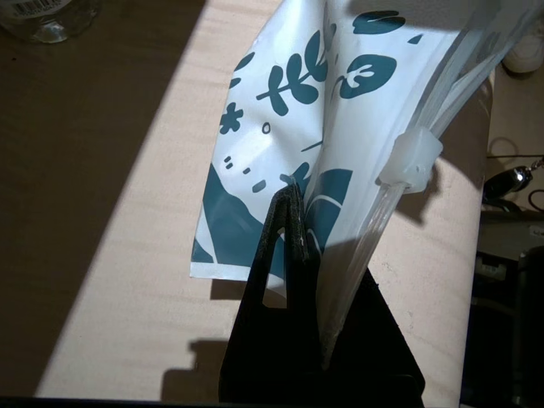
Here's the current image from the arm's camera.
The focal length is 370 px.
how far away is the surface at <111, 132> from the camera in this shot
Answer in millimeters. A rough figure will do. Answer in a sentence. In camera coordinates, the surface at <111, 132> has a depth of 222 mm.
i need the depth for the surface at <24, 192>
Answer in millimeters. A rough figure will do. Answer in a sentence. Relative to the camera, the surface at <24, 192> sits at a depth of 209 mm.
Tell me the distance from the viewpoint to the surface at <90, 22>. Answer in millimeters. A rough figure will do. Answer in a sentence. The estimated depth of the surface at <90, 22> from the camera is 247 mm.
